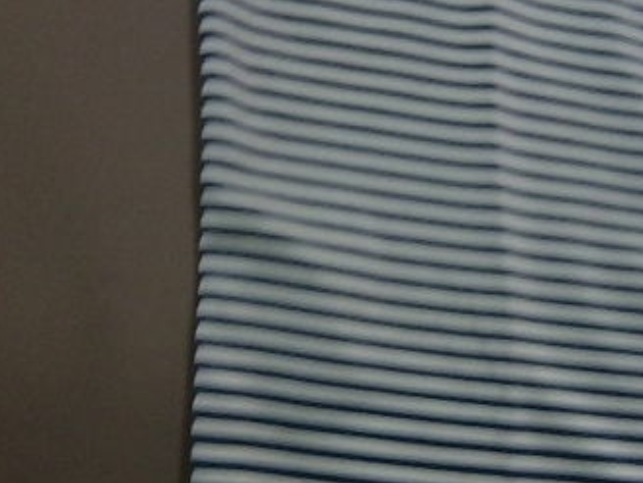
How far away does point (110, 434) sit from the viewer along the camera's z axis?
247 mm

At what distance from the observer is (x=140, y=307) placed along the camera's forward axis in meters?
0.256

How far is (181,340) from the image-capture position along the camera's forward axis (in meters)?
0.257

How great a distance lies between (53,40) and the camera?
0.268m

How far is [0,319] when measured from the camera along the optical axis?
0.249 metres

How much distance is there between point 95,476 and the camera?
244 millimetres

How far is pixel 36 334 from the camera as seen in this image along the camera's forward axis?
0.249 m

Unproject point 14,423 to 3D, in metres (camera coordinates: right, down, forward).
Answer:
(-0.077, 0.046, 0.244)

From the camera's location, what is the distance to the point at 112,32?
0.271 meters

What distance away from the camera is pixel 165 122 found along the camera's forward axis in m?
0.270
